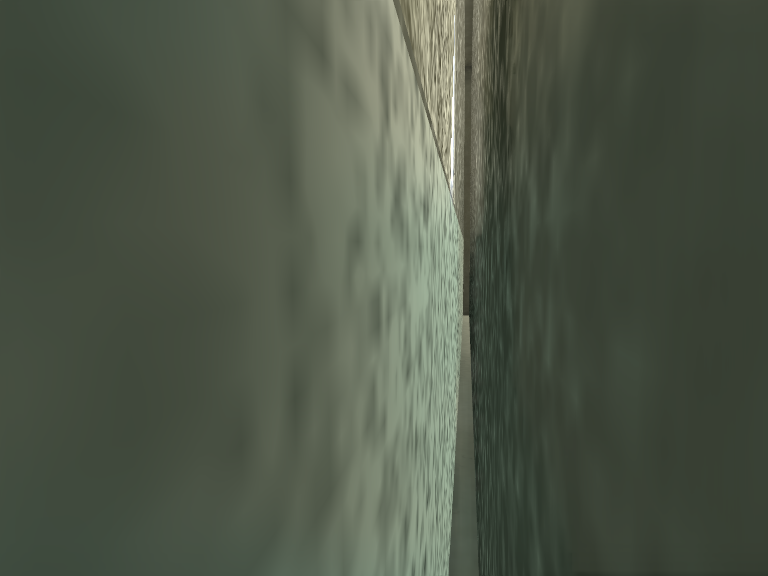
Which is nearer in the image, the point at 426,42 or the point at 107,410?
the point at 107,410

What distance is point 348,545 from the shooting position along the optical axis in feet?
0.631

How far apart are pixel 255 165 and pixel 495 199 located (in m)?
0.737

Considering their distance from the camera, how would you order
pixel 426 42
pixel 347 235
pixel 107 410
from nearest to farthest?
1. pixel 107 410
2. pixel 347 235
3. pixel 426 42

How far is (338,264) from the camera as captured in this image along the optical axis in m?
0.173

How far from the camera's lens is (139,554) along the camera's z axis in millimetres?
68

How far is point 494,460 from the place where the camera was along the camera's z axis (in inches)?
29.64

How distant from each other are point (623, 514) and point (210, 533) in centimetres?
12.6

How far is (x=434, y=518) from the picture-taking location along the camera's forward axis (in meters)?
0.751

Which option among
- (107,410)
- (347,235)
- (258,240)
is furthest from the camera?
(347,235)

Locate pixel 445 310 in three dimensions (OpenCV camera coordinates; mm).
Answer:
(151, 55, 1080)

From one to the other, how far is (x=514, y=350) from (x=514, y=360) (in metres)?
0.010

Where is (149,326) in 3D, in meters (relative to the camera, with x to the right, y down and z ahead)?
(-0.037, 0.006, 0.070)

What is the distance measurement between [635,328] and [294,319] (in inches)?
4.03

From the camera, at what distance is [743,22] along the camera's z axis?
0.269ft

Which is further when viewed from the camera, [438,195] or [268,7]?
[438,195]

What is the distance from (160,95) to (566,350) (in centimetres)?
20.9

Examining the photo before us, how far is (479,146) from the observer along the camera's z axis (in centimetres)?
189.1

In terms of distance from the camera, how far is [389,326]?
0.953ft

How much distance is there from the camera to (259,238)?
0.351 feet

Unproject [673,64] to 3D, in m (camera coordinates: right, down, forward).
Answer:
(0.072, -0.056, 0.110)

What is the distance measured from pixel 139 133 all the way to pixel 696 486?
0.425 ft
